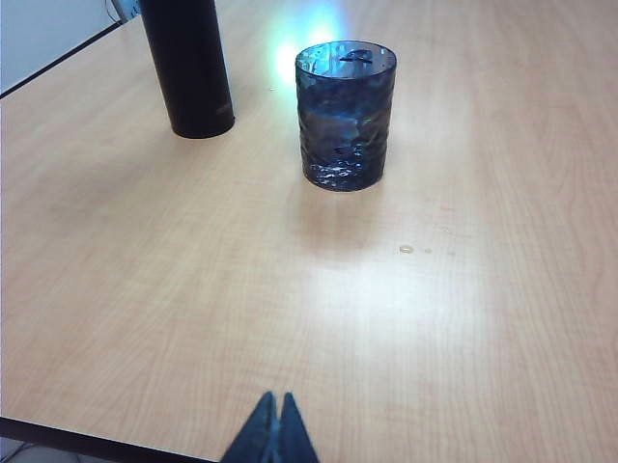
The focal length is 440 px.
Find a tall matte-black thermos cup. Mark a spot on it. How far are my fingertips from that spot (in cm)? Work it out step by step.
Where the fingertips would meet: pixel (273, 400), depth: about 9.6 cm
Tall matte-black thermos cup: pixel (181, 28), depth: about 37.5 cm
Forward = object depth - fingertip depth = 37.5 - 9.6 = 27.9 cm
Right of the fingertips: about -10.4 cm
Down from the fingertips: about -20.9 cm
Distance = sqrt(forward^2 + right^2 + down^2) = sqrt(27.9^2 + (-10.4)^2 + (-20.9)^2) = 36.4 cm
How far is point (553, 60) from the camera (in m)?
0.559
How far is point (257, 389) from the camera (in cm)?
23.7
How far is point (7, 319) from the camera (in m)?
0.277
